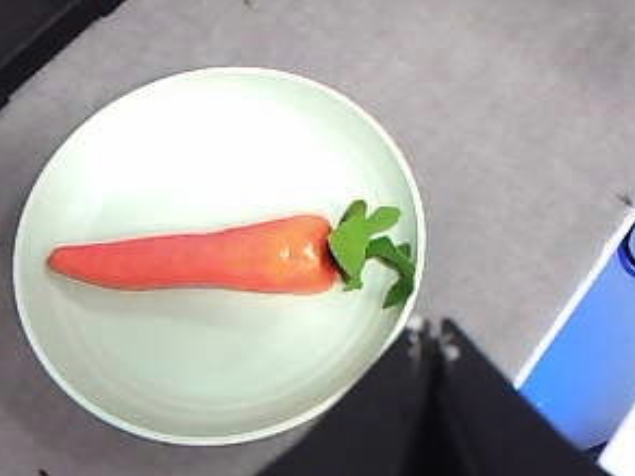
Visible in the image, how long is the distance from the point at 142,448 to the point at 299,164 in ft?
0.52

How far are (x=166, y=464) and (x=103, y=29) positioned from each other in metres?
0.25

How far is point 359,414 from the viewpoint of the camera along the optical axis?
0.10m

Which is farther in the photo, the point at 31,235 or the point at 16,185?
the point at 16,185

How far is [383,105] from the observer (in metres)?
0.56

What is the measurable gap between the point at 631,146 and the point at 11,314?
337mm

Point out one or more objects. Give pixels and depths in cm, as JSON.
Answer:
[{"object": "green plate", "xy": [222, 251], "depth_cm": 48.2}]

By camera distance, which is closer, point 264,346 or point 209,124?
point 264,346

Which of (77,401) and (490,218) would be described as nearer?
(77,401)

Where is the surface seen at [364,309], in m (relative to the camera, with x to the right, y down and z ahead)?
(0.024, 0.036, 0.498)

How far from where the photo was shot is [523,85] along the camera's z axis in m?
0.55

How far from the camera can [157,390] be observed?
48.8cm

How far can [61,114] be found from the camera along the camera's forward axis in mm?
562

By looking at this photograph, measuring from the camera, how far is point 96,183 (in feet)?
1.71

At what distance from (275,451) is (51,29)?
0.859 ft

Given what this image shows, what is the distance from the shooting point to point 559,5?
574 millimetres

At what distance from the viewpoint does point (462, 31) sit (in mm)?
571

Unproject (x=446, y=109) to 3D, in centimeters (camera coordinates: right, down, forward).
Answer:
(7.3, -7.3, 55.1)
